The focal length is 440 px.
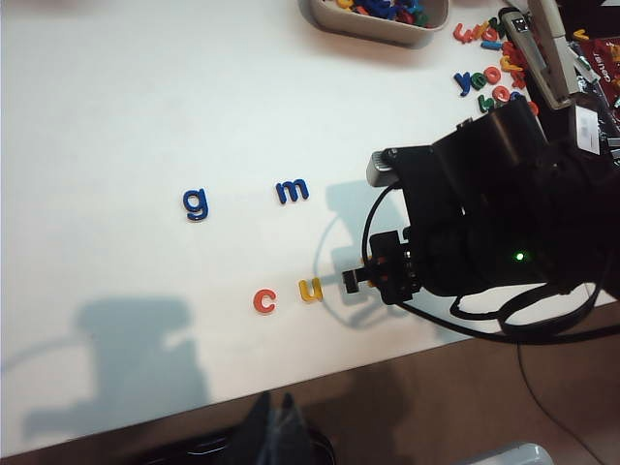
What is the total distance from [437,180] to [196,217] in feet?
0.796

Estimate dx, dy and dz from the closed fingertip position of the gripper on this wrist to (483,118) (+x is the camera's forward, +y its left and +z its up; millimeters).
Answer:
(155, -103, 103)

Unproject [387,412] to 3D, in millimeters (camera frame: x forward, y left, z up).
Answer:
(1177, -183, -476)

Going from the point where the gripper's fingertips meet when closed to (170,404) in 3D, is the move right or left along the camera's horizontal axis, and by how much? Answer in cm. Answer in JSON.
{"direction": "left", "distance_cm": 12.5}

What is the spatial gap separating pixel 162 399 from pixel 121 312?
8.8 centimetres

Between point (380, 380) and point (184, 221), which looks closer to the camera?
point (184, 221)

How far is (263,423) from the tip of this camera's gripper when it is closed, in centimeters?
0.5

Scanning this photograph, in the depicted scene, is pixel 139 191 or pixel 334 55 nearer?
pixel 139 191

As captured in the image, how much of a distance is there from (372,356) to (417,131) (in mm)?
284

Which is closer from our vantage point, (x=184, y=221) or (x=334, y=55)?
(x=184, y=221)

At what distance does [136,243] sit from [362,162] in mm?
267

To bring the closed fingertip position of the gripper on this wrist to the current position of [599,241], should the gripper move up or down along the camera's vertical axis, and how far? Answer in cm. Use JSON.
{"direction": "up", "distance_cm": 3.4}

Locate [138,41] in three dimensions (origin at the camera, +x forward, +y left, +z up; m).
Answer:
(0.489, 0.199, 0.213)

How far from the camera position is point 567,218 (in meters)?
0.233

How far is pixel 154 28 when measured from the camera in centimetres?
49.9

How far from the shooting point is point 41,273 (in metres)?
0.402

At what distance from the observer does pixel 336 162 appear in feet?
1.691

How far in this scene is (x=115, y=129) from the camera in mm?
456

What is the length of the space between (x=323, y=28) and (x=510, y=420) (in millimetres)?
1191

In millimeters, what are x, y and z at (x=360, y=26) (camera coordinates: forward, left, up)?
(545, -52, 256)

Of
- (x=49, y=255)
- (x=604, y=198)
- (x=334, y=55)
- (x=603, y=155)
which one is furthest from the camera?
(x=603, y=155)

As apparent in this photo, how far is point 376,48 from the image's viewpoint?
0.576 metres

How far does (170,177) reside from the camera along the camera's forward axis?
45.8 cm

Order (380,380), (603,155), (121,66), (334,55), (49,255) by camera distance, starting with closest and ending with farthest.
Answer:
(49,255) → (121,66) → (334,55) → (603,155) → (380,380)

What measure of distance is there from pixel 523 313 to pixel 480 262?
28.0cm

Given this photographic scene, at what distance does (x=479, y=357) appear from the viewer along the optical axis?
4.223 ft

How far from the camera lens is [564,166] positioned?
0.806 ft
